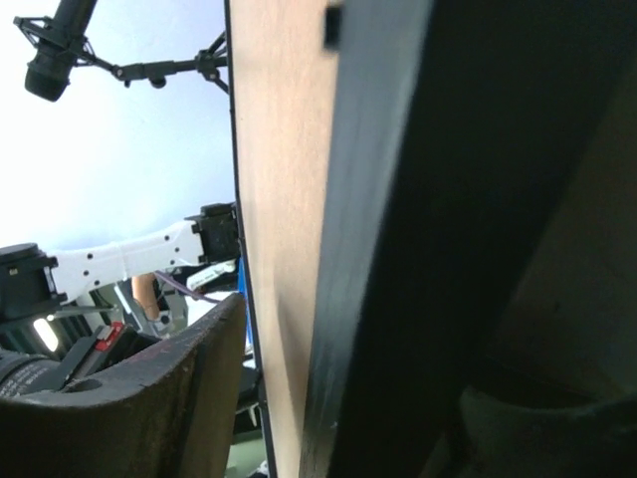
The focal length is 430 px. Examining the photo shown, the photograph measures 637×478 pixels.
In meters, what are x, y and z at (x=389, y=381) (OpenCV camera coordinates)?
(0.011, 0.021, 0.064)

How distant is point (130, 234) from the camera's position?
1029mm

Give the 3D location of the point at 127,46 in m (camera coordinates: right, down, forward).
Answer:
(-0.346, -0.350, 0.785)

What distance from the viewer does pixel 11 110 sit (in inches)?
31.87

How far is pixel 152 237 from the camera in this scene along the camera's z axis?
59.9 centimetres

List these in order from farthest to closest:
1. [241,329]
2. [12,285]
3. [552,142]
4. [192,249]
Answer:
[192,249]
[12,285]
[241,329]
[552,142]

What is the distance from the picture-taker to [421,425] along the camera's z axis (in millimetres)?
69

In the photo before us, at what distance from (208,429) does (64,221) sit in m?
1.041

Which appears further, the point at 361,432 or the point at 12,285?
the point at 12,285

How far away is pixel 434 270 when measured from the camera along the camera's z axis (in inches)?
2.11

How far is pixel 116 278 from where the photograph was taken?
0.571 m

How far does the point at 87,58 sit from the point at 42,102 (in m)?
0.322

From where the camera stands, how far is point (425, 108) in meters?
0.043

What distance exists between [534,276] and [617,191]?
25mm

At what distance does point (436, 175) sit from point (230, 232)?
0.638 meters

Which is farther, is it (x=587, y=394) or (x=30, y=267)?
(x=30, y=267)

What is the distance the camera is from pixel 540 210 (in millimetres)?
48
